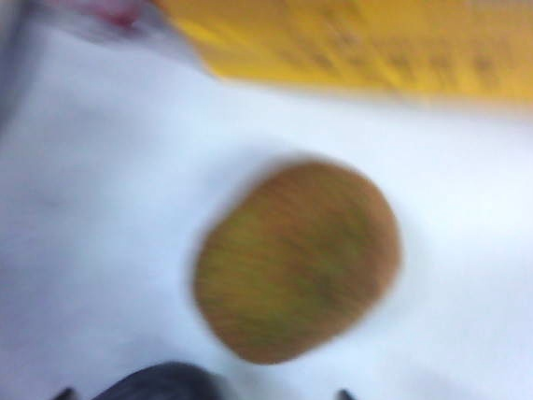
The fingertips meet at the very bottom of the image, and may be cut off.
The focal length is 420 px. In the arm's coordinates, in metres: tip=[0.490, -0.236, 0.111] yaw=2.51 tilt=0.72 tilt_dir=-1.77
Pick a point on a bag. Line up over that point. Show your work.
Bag: at (360, 47)
Going straight down, the gripper lands at: (252, 368)
Offset right in the picture ~ 0.032 m
Offset up in the picture ~ 0.097 m
Picture right, in the arm's axes = (cos(yaw), sin(yaw)) = (cos(2.51), sin(2.51)) = (-0.807, 0.590)
Picture up, in the arm's axes = (-sin(yaw), cos(yaw)) = (-0.590, -0.807)
Move = offset right * picture right + offset up * picture up = 0.032 * (-0.807, 0.590) + 0.097 * (-0.590, -0.807) = (-0.083, -0.059) m
Goal = tip + move = (0.490, -0.236) + (-0.083, -0.059) = (0.407, -0.295) m
Distance to move = sqrt((-0.083)**2 + (-0.059)**2) = 0.102 m
Lined up already (within 0.02 m)? 0.102 >= 0.02, so no
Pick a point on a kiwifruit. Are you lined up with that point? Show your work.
Kiwifruit: at (299, 262)
Going straight down, the gripper lands at: (252, 368)
Offset right in the picture ~ 0.015 m
Offset up in the picture ~ 0.032 m
Picture right, in the arm's axes = (cos(yaw), sin(yaw)) = (cos(2.51), sin(2.51)) = (-0.807, 0.590)
Picture up, in the arm's axes = (-sin(yaw), cos(yaw)) = (-0.590, -0.807)
Move = offset right * picture right + offset up * picture up = 0.015 * (-0.807, 0.590) + 0.032 * (-0.590, -0.807) = (-0.031, -0.017) m
Goal = tip + move = (0.490, -0.236) + (-0.031, -0.017) = (0.459, -0.253) m
Distance to move = sqrt((-0.031)**2 + (-0.017)**2) = 0.035 m
Lined up (within 0.02 m)? 0.035 >= 0.02, so no
